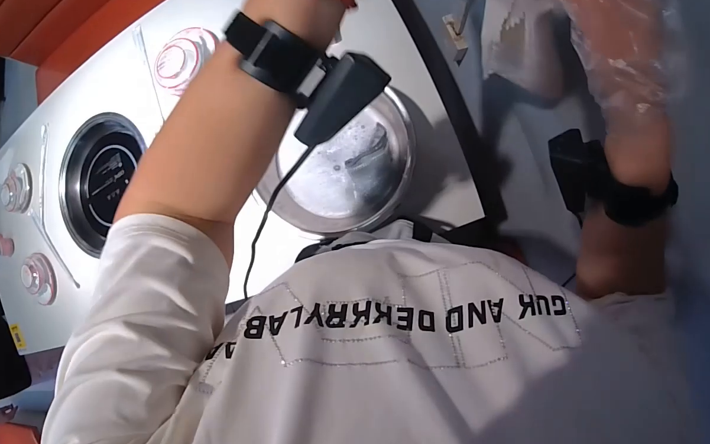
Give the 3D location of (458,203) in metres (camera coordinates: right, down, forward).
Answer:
(0.189, -0.033, 0.644)

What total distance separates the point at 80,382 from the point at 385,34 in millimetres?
713

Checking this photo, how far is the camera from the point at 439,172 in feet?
2.122

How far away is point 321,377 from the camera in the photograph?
0.162 metres

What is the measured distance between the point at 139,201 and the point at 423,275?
0.196 metres

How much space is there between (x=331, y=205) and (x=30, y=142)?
1017mm

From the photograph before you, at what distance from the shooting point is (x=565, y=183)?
25.7 cm

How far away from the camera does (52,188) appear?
0.785 metres

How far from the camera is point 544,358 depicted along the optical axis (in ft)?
0.564

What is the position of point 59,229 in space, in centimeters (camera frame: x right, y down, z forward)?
(-84.4, 2.5, 79.2)

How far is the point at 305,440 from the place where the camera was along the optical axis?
136 millimetres

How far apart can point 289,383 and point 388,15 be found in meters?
0.699

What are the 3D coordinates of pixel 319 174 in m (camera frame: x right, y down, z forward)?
(-0.063, -0.086, 0.650)

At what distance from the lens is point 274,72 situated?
201 mm

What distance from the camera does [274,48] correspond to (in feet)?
0.637

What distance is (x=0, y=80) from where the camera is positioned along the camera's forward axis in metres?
1.794
